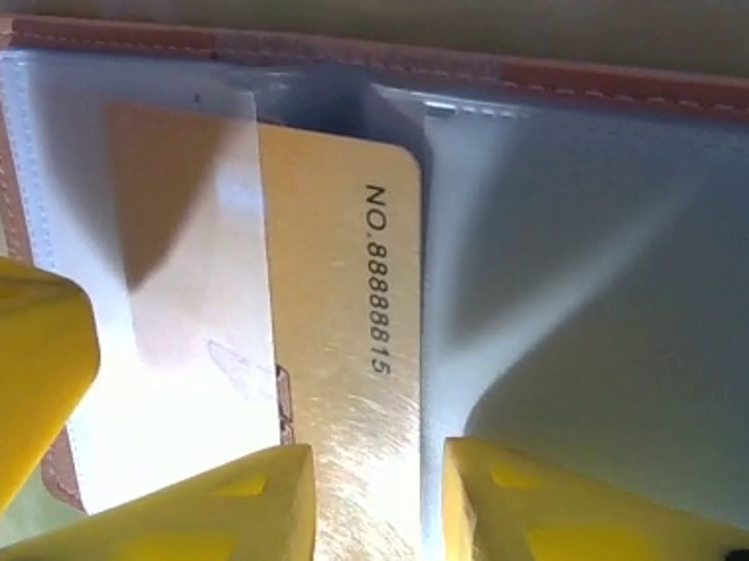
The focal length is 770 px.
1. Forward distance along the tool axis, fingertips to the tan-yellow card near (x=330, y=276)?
0.8 in
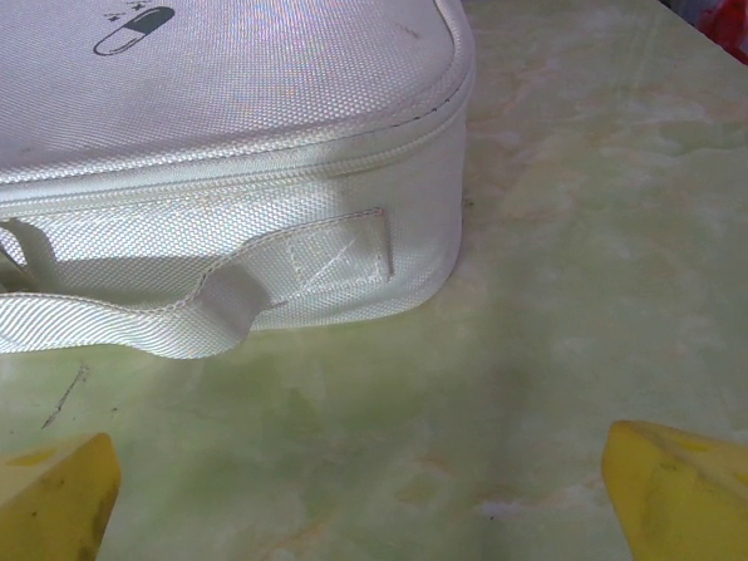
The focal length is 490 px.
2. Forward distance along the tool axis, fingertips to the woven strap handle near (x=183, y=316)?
2.2 in
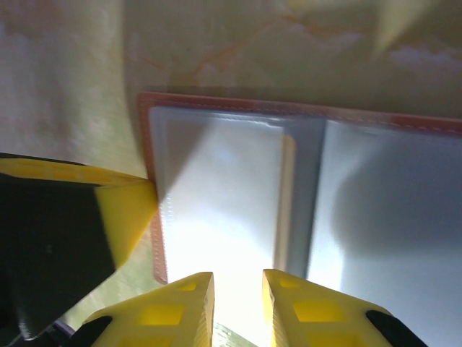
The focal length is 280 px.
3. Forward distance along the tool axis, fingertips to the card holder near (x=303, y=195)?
0.6 in
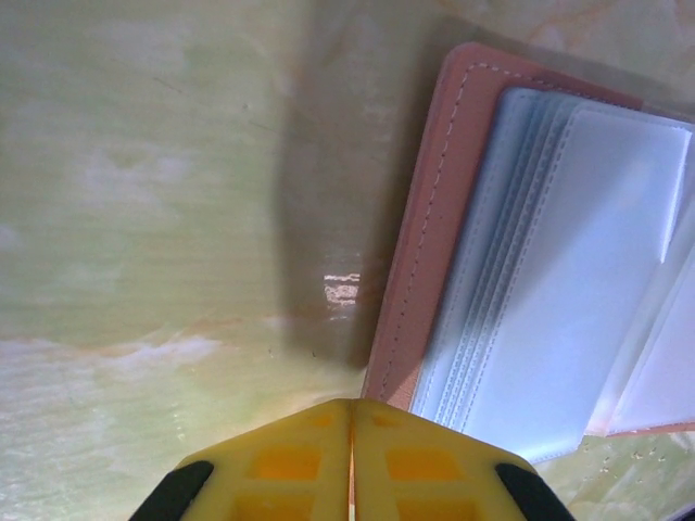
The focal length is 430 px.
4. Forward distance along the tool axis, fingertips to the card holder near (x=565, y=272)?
0.5 in
